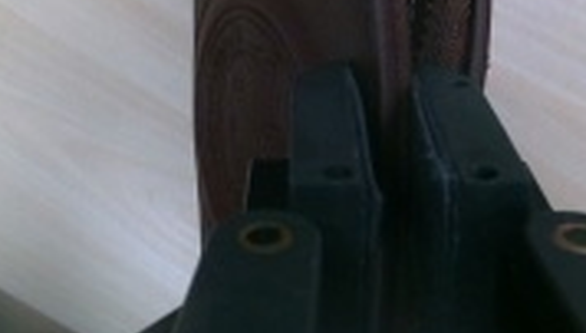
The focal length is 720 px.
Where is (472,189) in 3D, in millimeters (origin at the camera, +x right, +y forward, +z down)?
(20, 79, 2)

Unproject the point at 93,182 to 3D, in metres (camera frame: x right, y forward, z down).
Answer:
(-0.081, 0.297, 0.006)

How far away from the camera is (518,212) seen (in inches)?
3.14

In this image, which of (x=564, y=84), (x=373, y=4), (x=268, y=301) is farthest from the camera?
(x=564, y=84)

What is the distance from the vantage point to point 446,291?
0.08 meters

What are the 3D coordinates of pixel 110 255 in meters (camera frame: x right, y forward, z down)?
(-0.076, 0.306, 0.036)

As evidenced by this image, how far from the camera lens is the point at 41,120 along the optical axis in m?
0.29

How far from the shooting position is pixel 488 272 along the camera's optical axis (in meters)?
0.08

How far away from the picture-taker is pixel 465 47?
0.416ft

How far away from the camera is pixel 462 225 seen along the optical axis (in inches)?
3.16

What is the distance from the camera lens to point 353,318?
0.276 ft

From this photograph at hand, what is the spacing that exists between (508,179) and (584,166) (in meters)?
0.22

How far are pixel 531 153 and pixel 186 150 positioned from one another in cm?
13.7

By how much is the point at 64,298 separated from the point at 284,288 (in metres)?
0.27

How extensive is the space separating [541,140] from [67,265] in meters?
0.20

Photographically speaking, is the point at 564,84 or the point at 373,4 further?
the point at 564,84

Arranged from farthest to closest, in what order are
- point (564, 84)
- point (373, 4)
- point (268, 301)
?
point (564, 84), point (373, 4), point (268, 301)

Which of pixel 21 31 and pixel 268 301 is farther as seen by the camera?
pixel 21 31

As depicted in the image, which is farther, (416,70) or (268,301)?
(416,70)

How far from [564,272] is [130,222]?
0.825 feet

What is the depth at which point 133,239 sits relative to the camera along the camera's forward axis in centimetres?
30.3

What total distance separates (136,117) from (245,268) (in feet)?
0.75

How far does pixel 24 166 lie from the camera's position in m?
0.30
